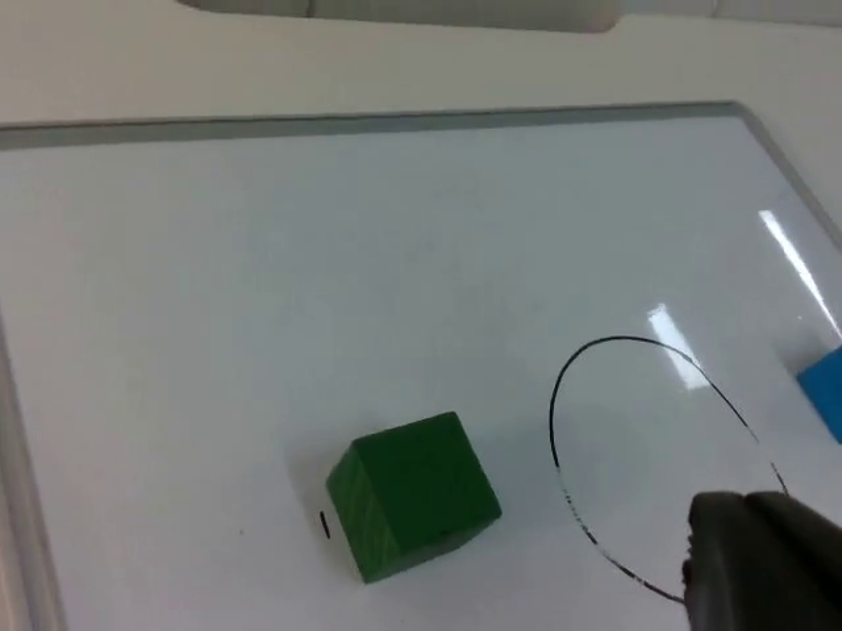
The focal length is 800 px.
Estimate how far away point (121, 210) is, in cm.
40.6
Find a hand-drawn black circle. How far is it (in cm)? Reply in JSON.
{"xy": [658, 460], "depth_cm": 43.7}
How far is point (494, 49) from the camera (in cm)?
60.5
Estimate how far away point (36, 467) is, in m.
0.327
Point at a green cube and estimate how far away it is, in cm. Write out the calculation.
Pixel: (411, 496)
Endpoints: (339, 521), (479, 463)
Size in pixels = sqrt((479 - 339)^2 + (521 - 463)^2) = 152 px
Physical size ≈ 6.6 cm
Distance from the camera = focal length * physical size / size in pixels = 800 * 6.6 / 152 = 34.7 cm
